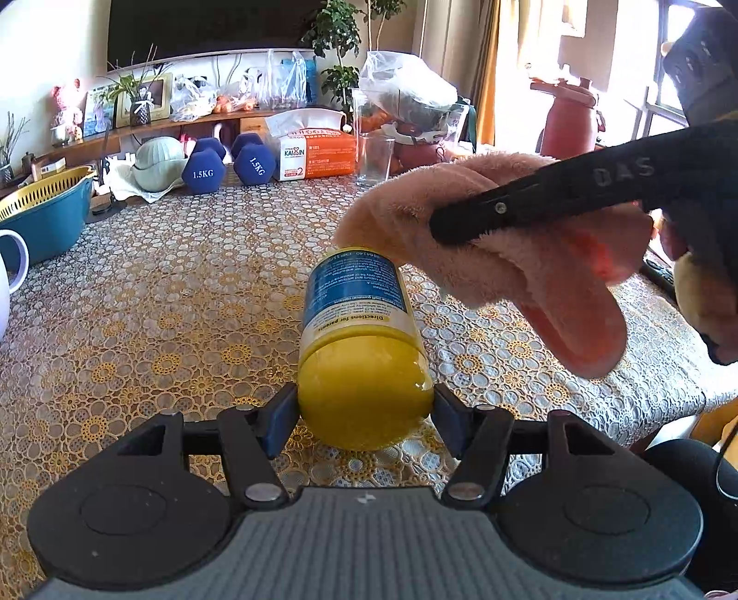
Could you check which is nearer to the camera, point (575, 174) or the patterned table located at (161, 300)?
Looking at point (575, 174) and the patterned table located at (161, 300), what sits nearer the lens is point (575, 174).
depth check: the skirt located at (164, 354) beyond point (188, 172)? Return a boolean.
I'd need a view that shows the skirt, and this one doesn't.
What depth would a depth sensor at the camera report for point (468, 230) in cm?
Point (468, 230) sits 15.6 centimeters from the camera.
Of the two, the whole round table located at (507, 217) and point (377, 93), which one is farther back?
I can't see the whole round table here.
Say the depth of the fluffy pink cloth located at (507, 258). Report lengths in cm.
From the viewpoint of this photo, the fluffy pink cloth located at (507, 258) is 15.2 centimeters away.
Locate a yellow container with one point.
(357, 323)
